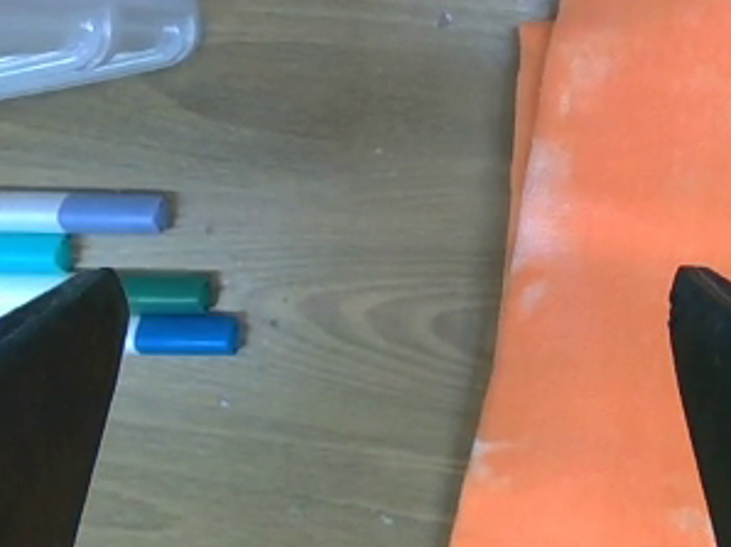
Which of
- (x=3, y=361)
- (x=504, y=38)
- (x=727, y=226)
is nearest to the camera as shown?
(x=3, y=361)

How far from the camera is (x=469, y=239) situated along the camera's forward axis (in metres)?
0.297

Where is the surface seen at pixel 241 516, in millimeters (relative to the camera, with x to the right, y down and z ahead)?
(-40, 78, 328)

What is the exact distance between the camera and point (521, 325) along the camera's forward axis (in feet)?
0.880

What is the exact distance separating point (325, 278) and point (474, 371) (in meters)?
0.055

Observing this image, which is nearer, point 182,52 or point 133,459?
point 182,52

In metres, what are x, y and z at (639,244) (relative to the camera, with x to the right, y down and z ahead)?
(0.074, -0.008, 0.258)

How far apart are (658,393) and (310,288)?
4.33 inches

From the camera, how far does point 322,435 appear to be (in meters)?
0.318

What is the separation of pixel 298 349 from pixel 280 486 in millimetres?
47

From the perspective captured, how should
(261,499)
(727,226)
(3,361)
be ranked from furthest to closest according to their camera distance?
(261,499)
(727,226)
(3,361)

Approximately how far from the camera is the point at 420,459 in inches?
12.45

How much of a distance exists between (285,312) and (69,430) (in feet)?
0.579

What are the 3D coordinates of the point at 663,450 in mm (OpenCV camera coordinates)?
(87, 51, 282)

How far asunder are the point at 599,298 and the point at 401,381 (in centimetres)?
7.5

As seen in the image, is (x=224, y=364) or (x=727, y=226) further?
(x=224, y=364)

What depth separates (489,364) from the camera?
12.04 inches

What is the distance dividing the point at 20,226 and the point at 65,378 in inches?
7.36

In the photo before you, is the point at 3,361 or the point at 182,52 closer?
the point at 3,361

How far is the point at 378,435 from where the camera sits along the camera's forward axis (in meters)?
0.316

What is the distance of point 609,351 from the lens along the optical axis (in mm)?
272

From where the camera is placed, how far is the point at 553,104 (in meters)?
0.248

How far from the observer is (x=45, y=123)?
0.999ft
